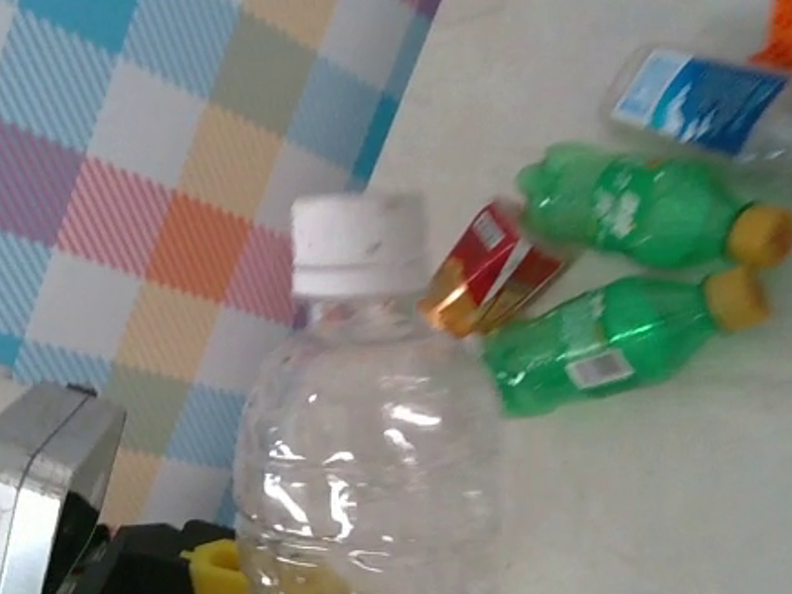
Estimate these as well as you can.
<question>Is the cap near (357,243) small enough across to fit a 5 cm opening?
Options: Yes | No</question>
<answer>Yes</answer>
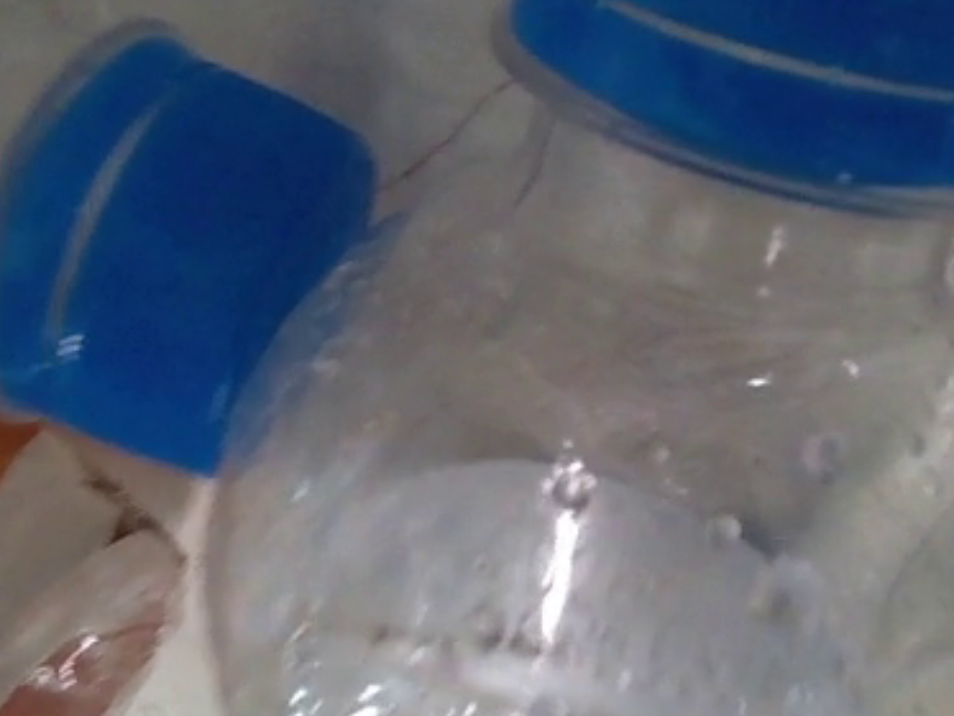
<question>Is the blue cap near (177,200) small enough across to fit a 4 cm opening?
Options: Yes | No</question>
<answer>Yes</answer>
